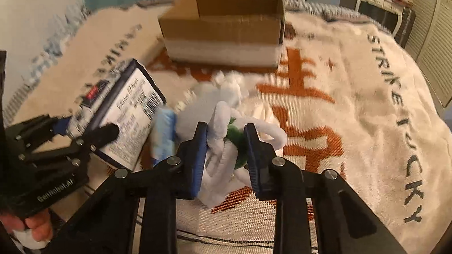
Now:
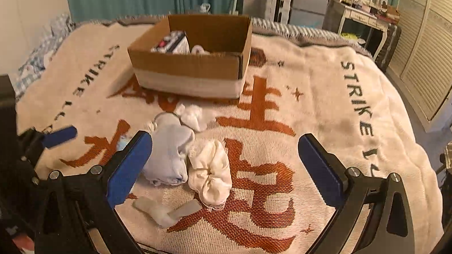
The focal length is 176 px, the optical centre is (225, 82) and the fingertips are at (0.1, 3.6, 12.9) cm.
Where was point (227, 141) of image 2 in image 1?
[272, 107]
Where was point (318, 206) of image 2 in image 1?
[364, 173]
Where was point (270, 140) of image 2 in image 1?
[314, 106]
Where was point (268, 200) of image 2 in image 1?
[321, 164]
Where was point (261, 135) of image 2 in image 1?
[304, 102]
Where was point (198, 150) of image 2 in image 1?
[248, 113]
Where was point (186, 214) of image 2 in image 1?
[235, 189]
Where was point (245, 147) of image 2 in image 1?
[291, 114]
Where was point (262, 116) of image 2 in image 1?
[301, 84]
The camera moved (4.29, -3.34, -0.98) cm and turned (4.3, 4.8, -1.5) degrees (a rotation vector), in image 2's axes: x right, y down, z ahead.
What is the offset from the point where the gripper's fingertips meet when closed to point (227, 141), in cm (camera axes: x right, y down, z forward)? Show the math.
Same point in image 1: (272, 107)
Lens distortion: small
Without the rotation = (272, 107) rotated by (-4.3, -4.8, 1.5) degrees = (256, 121)
Disparity in x = 256 − 227 = 29 px
Pixels from centre = 256 − 225 = 31 px
Depth = (focal length × move right − pixels from centre × move ahead) / disparity = (176 × 4.29 − 31 × (-0.98)) / 29 = (755.04 − (-30.38)) / 29 = 785.42 / 29 = 27.1 cm
Right of the camera ≈ 0.3 cm
Down from the camera ≈ 9.5 cm
Offset = (right, down, depth) − fingertips = (0.3, 9.5, 27.1) − (0.1, 3.6, 12.9) = (0.2, 5.9, 14.2) cm
Between the fingers? no
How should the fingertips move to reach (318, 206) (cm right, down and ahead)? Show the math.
Same point in image 1: (364, 173)
Lens distortion: too large to triangulate
Depth ≈ 16.9 cm
Right of the camera ≈ 12.7 cm
Down from the camera ≈ 17.0 cm
Offset = (right, down, depth) − fingertips = (12.7, 17.0, 16.9) − (0.1, 3.6, 12.9) = (12.6, 13.4, 4.0) cm
Between the fingers? no
